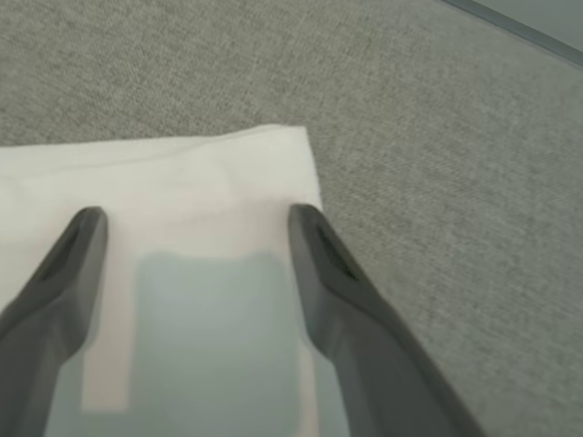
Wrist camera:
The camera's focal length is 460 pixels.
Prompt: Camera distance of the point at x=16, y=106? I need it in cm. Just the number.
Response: 11.1

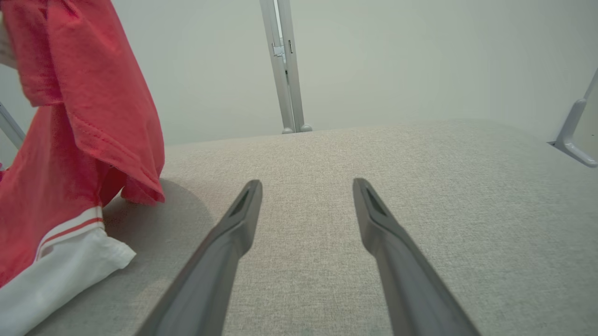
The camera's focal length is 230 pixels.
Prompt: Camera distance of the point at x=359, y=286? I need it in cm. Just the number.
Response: 18.3

